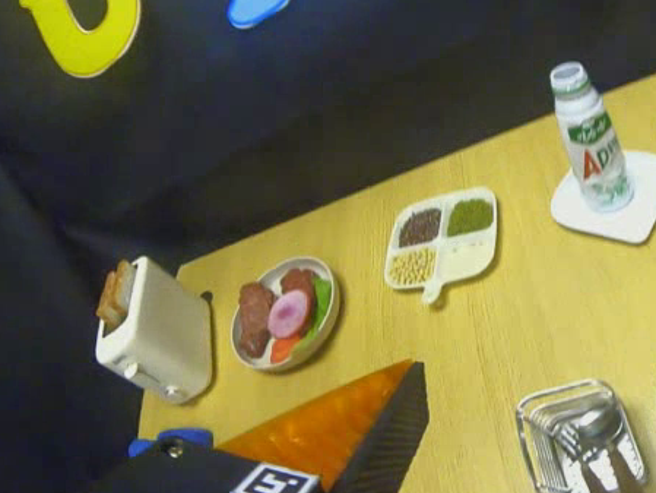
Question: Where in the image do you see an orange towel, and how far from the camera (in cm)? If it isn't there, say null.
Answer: null

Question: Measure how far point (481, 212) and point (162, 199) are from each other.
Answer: about 64.3cm

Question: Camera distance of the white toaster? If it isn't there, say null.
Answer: about 68.1cm

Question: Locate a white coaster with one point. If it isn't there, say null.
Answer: (639, 215)

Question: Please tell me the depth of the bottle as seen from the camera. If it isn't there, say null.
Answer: about 40.7cm

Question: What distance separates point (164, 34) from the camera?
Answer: about 65.1cm

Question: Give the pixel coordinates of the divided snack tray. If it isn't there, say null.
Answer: (441, 237)

